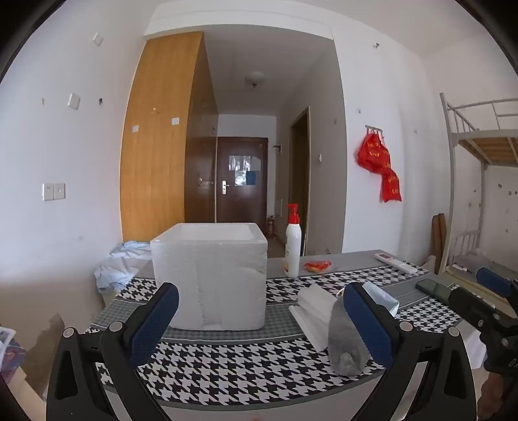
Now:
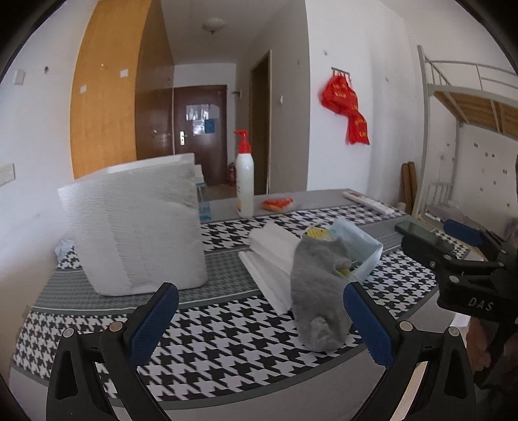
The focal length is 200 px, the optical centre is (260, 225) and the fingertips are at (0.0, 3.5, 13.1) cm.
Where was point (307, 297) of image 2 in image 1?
[339, 339]
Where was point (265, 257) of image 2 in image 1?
[309, 311]
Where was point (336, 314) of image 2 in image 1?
[358, 351]
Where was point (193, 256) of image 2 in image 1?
[258, 309]
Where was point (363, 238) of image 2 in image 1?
[384, 297]
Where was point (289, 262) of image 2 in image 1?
[327, 315]
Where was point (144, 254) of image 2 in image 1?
[219, 303]
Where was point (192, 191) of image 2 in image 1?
[265, 263]
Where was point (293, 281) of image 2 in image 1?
[330, 329]
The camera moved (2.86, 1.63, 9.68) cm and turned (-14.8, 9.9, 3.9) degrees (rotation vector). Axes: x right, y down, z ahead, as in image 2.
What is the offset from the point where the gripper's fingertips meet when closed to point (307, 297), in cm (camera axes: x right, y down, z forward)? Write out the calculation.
In image 1: (339, 339)
Lens distortion: too large to triangulate
Depth ≈ 19.3 cm
Right of the camera ≈ 4.9 cm
Down from the camera ≈ 7.5 cm
Offset = (right, down, depth) - fingertips = (4.9, 7.5, 19.3) - (0.0, 3.5, 13.1) = (4.9, 4.0, 6.2) cm
If I closed now, would that point be between the fingertips? no
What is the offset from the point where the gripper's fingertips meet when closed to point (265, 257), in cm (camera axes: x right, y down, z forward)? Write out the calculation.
In image 1: (309, 311)
Lens distortion: too large to triangulate
Depth ≈ 27.0 cm
Right of the camera ≈ 0.7 cm
Down from the camera ≈ 4.5 cm
Offset = (right, down, depth) - fingertips = (0.7, 4.5, 27.0) - (0.0, 3.5, 13.1) = (0.7, 1.0, 13.9) cm
If I closed now, would that point be between the fingertips? no
